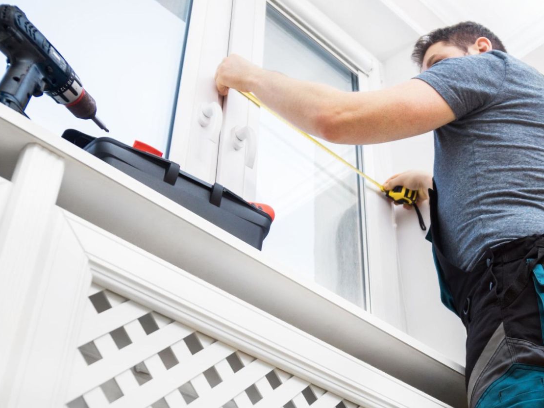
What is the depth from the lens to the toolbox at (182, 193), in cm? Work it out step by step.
Opposite edges: (73, 129), (266, 238)
Actual span parallel to the image plane ≈ 37.3 cm
Span in pixels = √((266 − 73)² + (238 − 129)²) = 222 px
Focal length ≈ 580 px
Distance from the camera = focal length × actual span ÷ span in pixels = 580 × 37.3 ÷ 222 = 97.5 cm
